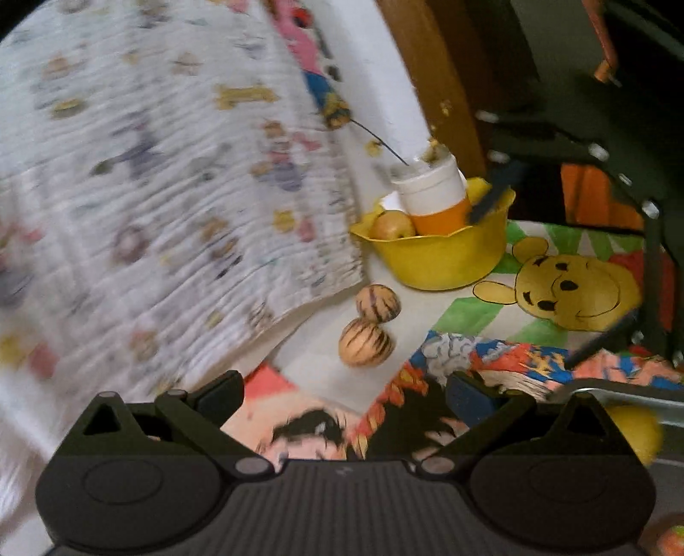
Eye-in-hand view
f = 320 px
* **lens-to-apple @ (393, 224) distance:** 15 in
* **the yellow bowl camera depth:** 14 in
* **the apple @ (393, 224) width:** 2 in
